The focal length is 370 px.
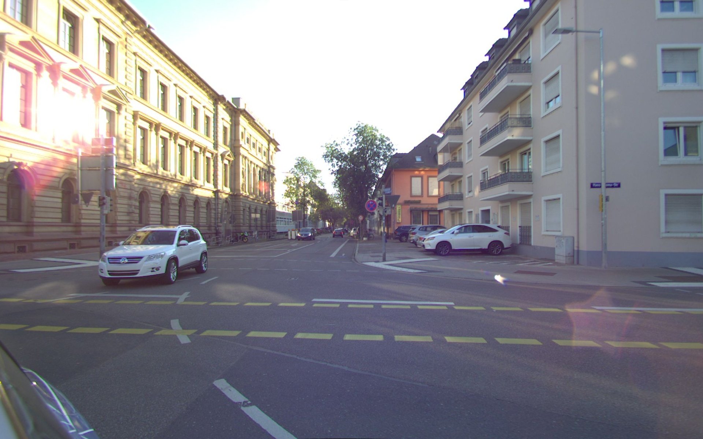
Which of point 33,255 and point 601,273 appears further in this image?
point 33,255

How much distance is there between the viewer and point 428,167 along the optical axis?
42940 mm

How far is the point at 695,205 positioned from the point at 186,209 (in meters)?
35.4

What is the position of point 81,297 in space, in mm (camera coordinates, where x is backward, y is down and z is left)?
(-8174, 1720, 5911)

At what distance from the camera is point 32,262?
671 inches

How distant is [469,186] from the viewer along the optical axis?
28.7 m

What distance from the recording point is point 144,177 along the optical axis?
92.8 feet

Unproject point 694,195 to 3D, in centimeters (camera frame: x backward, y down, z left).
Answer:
(-1336, -81, -1276)

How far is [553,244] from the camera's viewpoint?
52.7 ft

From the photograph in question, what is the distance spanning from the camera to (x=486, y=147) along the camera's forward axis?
69.1 ft

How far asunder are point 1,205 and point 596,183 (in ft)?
82.6

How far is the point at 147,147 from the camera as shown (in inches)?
1142

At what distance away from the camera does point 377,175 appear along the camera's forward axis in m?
41.3

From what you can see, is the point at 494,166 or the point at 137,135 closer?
the point at 494,166

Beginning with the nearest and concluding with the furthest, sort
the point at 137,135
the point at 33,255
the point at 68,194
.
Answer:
1. the point at 33,255
2. the point at 68,194
3. the point at 137,135

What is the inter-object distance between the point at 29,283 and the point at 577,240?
18526mm

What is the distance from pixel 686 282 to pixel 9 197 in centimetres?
2721

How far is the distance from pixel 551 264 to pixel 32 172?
24.2m

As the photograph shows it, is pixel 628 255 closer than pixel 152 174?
Yes

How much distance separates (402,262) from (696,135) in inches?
475

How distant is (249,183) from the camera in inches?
2075

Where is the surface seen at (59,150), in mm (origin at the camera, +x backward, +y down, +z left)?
(-19560, -3519, 15341)

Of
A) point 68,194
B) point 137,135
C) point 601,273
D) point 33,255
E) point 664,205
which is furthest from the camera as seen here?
point 137,135
